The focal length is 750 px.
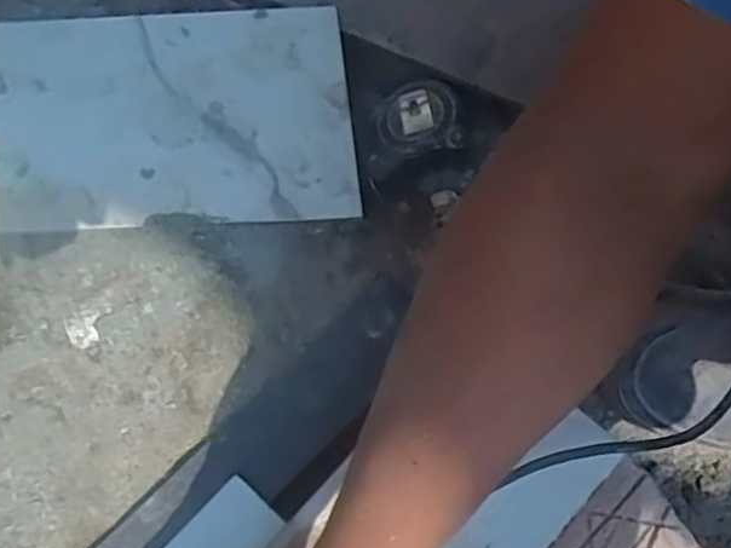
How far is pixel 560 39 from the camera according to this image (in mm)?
579

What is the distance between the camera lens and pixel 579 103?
0.865 feet

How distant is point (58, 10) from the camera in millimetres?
651

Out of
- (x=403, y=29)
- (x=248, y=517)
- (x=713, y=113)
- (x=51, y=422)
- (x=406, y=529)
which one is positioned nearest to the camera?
(x=713, y=113)

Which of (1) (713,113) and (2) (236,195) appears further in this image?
(2) (236,195)

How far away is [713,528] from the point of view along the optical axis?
49.2cm

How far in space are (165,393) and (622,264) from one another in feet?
1.163

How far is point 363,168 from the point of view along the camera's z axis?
0.574 metres

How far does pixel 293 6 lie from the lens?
1.939 ft

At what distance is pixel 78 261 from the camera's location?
1.825 feet

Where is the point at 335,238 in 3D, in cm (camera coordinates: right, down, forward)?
(-2.1, -2.5, 54.4)

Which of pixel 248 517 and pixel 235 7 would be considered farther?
pixel 235 7

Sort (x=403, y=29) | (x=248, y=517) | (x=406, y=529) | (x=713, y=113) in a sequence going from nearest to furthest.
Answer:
1. (x=713, y=113)
2. (x=406, y=529)
3. (x=248, y=517)
4. (x=403, y=29)

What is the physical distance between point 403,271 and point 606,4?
0.295 meters

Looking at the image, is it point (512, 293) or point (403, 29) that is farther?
point (403, 29)

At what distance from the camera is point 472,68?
1.891 ft

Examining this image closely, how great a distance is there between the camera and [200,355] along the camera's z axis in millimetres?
529

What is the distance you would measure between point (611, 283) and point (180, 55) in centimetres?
40.6

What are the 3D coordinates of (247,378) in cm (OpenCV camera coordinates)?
(-8.2, 7.3, 52.2)

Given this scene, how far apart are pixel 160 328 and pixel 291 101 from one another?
0.630ft

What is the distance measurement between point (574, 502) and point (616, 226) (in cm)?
20.8

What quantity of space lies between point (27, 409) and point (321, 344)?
0.212 meters

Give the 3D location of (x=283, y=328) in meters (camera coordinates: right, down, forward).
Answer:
(-0.057, 0.039, 0.528)
